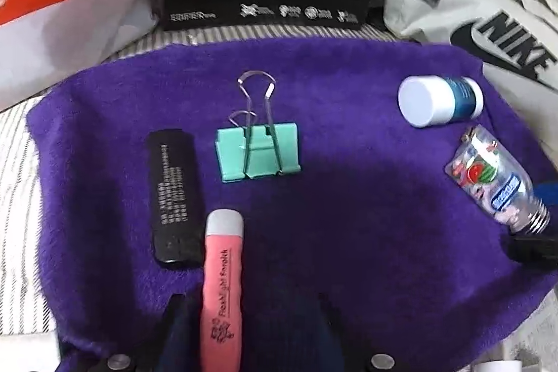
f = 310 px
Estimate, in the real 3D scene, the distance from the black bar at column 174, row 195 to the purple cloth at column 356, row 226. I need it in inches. ~3.6 in
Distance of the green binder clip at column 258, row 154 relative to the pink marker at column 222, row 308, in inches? ~3.1 in
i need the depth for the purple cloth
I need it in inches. ~6.1 in
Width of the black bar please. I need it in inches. ~1.0 in
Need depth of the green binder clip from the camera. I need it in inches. ~6.2 in
